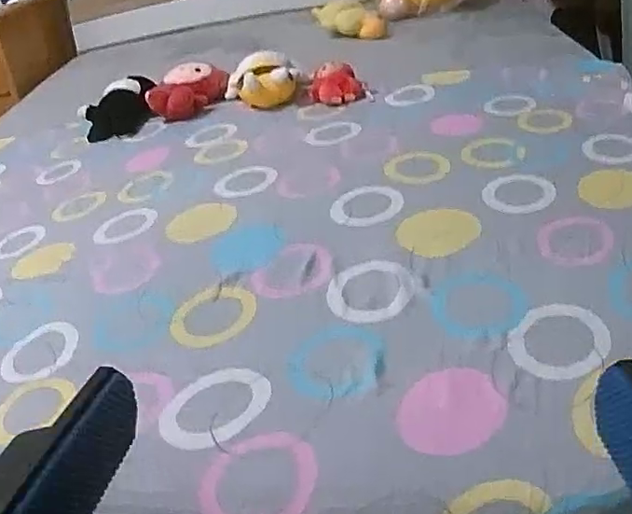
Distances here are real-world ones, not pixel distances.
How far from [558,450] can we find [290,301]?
0.346 m

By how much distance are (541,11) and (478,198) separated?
1203 mm

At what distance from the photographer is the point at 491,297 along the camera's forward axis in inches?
23.85

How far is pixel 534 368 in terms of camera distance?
509 mm

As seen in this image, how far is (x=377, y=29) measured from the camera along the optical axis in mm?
1604

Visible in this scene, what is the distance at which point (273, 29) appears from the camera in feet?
6.222

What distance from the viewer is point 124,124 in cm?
128.4

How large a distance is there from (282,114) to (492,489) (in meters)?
0.945

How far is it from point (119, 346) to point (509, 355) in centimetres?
43.1

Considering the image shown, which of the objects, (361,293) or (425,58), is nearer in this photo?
(361,293)

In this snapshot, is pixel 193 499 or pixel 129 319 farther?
pixel 129 319

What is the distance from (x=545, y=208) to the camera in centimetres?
72.7

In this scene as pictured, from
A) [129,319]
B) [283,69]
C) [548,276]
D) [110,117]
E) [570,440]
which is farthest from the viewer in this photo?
[110,117]

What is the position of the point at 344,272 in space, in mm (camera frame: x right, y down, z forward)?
(34, 19, 691)

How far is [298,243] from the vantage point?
0.762 metres

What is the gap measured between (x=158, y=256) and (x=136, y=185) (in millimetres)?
280

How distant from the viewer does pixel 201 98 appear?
128.0 centimetres

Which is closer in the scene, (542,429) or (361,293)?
(542,429)

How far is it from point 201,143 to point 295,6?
118.6 cm

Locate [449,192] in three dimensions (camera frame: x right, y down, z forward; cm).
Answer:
(19.1, -9.1, 80.4)

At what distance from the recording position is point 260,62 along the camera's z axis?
1.228 metres

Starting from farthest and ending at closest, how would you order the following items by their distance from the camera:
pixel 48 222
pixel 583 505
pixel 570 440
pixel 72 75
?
pixel 72 75 > pixel 48 222 > pixel 570 440 > pixel 583 505

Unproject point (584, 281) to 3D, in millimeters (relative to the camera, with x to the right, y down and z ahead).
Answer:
(298, 31, 590)
